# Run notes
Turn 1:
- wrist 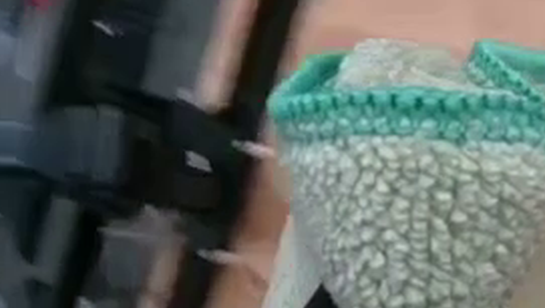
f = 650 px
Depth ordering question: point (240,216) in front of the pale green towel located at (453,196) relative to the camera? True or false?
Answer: false
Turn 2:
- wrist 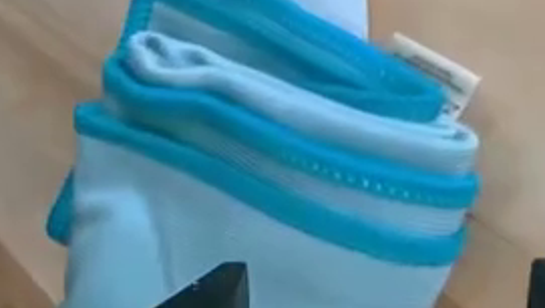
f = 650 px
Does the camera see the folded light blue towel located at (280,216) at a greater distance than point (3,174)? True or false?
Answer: false
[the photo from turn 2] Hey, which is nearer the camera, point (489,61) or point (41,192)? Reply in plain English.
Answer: Looks like point (489,61).
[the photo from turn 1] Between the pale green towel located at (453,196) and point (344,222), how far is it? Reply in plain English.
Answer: It's about 14 mm.
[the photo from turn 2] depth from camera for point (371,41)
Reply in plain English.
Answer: Close to 170 mm.
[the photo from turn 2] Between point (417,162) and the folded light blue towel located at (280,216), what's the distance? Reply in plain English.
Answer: Best guess: 33 mm.
